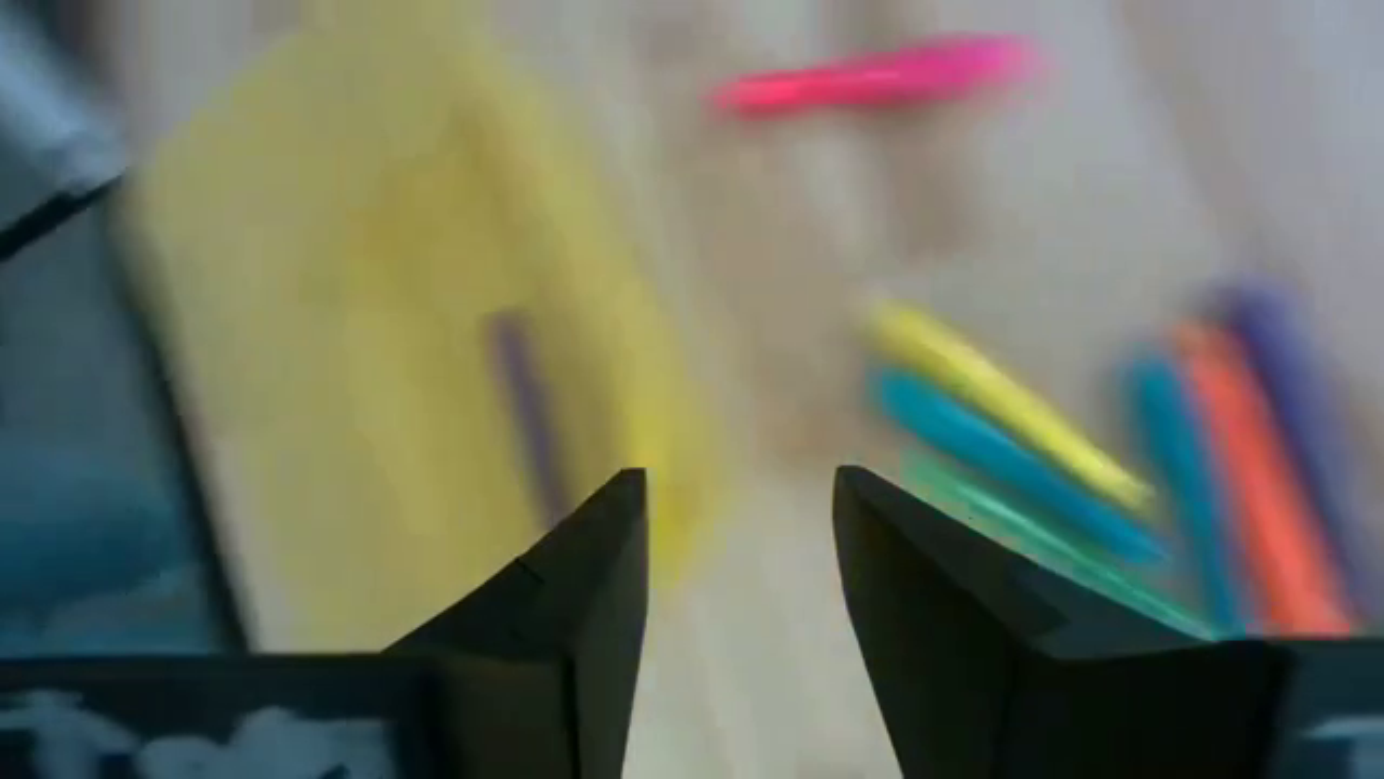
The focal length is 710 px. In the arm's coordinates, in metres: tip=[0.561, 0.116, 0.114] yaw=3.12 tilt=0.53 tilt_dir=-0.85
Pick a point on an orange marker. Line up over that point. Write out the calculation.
Orange marker: at (1276, 522)
Going straight down, the gripper lands at: (861, 453)
Offset right in the image ~ 0.103 m
Offset up in the image ~ -0.015 m
Image right, in the arm's axes = (cos(yaw), sin(yaw)) = (cos(3.12), sin(3.12)) = (-1.000, 0.022)
Image up, in the arm's axes = (-sin(yaw), cos(yaw)) = (-0.022, -1.000)
Move = offset right * image right + offset up * image up = 0.103 * (-1.000, 0.022) + (-0.015) * (-0.022, -1.000) = (-0.103, 0.017) m
Goal = tip + move = (0.561, 0.116) + (-0.103, 0.017) = (0.458, 0.133) m
Length of the move = sqrt((-0.103)**2 + 0.017**2) = 0.104 m
Lined up already (within 0.02 m)? 0.104 >= 0.02, so no
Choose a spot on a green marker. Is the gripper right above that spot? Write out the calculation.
Green marker: at (943, 487)
Going straight down, the gripper lands at: (861, 453)
Offset right in the image ~ 0.024 m
Offset up in the image ~ -0.009 m
Image right, in the arm's axes = (cos(yaw), sin(yaw)) = (cos(3.12), sin(3.12)) = (-1.000, 0.022)
Image up, in the arm's axes = (-sin(yaw), cos(yaw)) = (-0.022, -1.000)
Move = offset right * image right + offset up * image up = 0.024 * (-1.000, 0.022) + (-0.009) * (-0.022, -1.000) = (-0.024, 0.010) m
Goal = tip + move = (0.561, 0.116) + (-0.024, 0.010) = (0.537, 0.126) m
Length of the move = sqrt((-0.024)**2 + 0.010**2) = 0.026 m
Lined up (within 0.02 m)? 0.026 >= 0.02, so no
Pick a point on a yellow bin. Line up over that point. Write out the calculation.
Yellow bin: at (368, 213)
Going straight down, the gripper lands at: (861, 453)
Offset right in the image ~ -0.180 m
Offset up in the image ~ 0.087 m
Image right, in the arm's axes = (cos(yaw), sin(yaw)) = (cos(3.12), sin(3.12)) = (-1.000, 0.022)
Image up, in the arm's axes = (-sin(yaw), cos(yaw)) = (-0.022, -1.000)
Move = offset right * image right + offset up * image up = -0.180 * (-1.000, 0.022) + 0.087 * (-0.022, -1.000) = (0.178, -0.091) m
Goal = tip + move = (0.561, 0.116) + (0.178, -0.091) = (0.739, 0.025) m
Length of the move = sqrt(0.178**2 + (-0.091)**2) = 0.200 m
Lined up already (within 0.02 m)? 0.200 >= 0.02, so no
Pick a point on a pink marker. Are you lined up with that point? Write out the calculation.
Pink marker: at (954, 65)
Going straight down, the gripper lands at: (861, 453)
Offset right in the image ~ 0.029 m
Offset up in the image ~ 0.111 m
Image right, in the arm's axes = (cos(yaw), sin(yaw)) = (cos(3.12), sin(3.12)) = (-1.000, 0.022)
Image up, in the arm's axes = (-sin(yaw), cos(yaw)) = (-0.022, -1.000)
Move = offset right * image right + offset up * image up = 0.029 * (-1.000, 0.022) + 0.111 * (-0.022, -1.000) = (-0.031, -0.110) m
Goal = tip + move = (0.561, 0.116) + (-0.031, -0.110) = (0.530, 0.006) m
Length of the move = sqrt((-0.031)**2 + (-0.110)**2) = 0.114 m
Lined up (within 0.02 m)? 0.114 >= 0.02, so no
